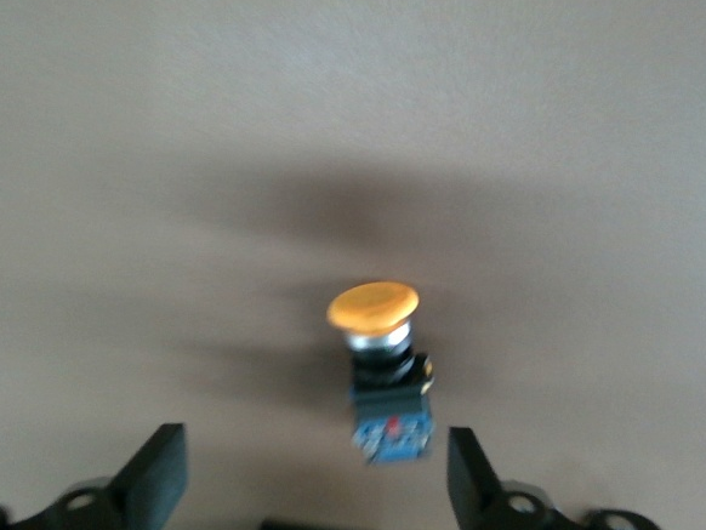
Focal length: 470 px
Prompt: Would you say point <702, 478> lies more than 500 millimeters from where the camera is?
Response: Nope.

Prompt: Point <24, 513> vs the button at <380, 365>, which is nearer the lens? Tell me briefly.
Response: The button at <380, 365> is closer.

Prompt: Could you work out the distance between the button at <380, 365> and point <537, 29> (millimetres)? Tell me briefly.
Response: ~154 millimeters

